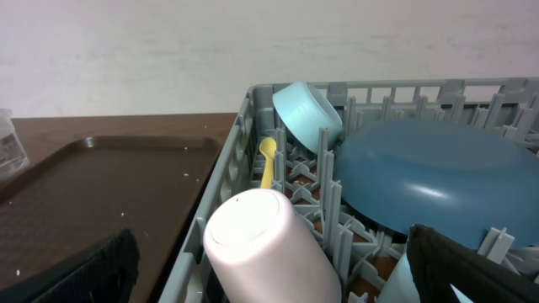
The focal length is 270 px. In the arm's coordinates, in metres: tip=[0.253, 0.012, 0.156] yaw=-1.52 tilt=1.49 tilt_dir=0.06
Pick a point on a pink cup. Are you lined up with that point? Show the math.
Pink cup: at (262, 244)
Spot straight below the gripper: below the picture
Gap right in the picture ≈ -0.005 m
Gap up in the picture ≈ 0.033 m
Picture right, in the arm's axes = (cos(yaw), sin(yaw)) = (cos(-1.52), sin(-1.52)) = (0.051, -0.999)
Picture up, in the arm's axes = (-sin(yaw), cos(yaw)) = (0.999, 0.051)
Move = gap right * picture right + gap up * picture up = -0.005 * (0.051, -0.999) + 0.033 * (0.999, 0.051) = (0.033, 0.007) m
New position = tip + move = (0.253, 0.012) + (0.033, 0.007) = (0.286, 0.019) m
Length of the move = sqrt(0.033^2 + 0.007^2) = 0.034 m
Lined up (within 0.02 m)? 0.034 >= 0.02, so no
